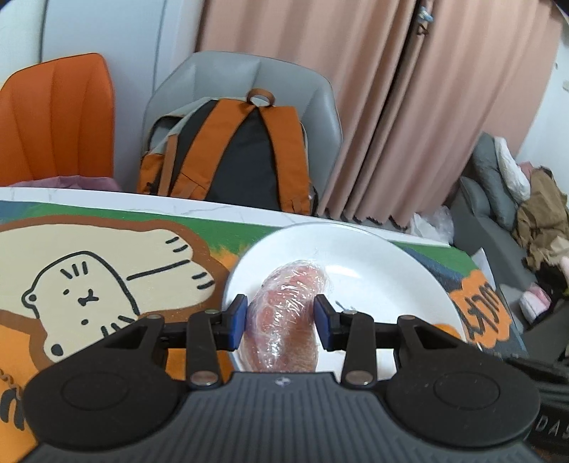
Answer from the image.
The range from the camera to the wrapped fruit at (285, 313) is 13.7 cm.
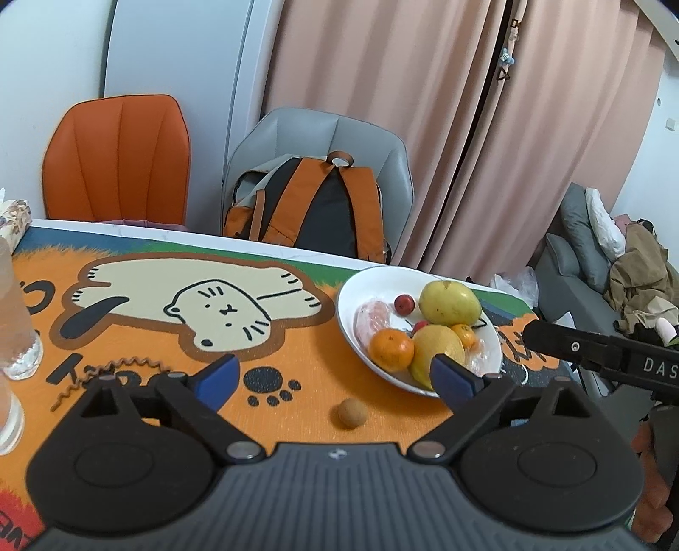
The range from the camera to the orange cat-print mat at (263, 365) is 29.2 cm.
